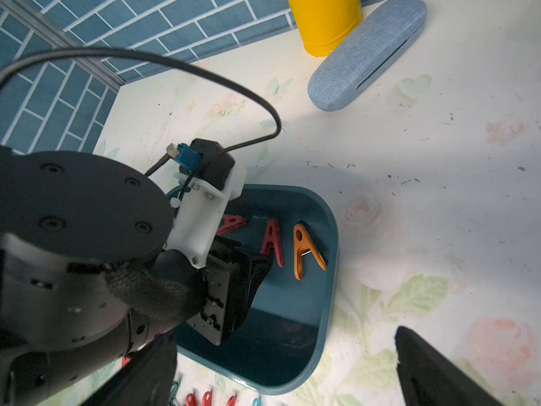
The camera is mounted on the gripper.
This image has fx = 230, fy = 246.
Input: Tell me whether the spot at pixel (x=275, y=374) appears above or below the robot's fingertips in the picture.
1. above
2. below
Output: 2
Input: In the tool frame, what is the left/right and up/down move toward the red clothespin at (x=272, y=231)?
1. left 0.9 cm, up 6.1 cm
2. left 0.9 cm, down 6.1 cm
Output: 2
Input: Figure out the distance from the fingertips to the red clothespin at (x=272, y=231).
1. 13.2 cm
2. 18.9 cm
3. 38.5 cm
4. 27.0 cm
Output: 2
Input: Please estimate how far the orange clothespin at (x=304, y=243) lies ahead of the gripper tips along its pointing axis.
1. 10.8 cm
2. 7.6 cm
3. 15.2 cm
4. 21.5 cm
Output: 3
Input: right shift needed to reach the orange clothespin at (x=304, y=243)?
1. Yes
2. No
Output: 1
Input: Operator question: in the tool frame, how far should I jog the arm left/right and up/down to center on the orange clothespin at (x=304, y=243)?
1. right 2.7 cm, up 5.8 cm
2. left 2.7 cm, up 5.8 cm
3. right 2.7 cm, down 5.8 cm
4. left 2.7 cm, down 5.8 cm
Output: 3
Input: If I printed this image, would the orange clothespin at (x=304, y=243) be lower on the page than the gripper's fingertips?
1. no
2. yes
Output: 1
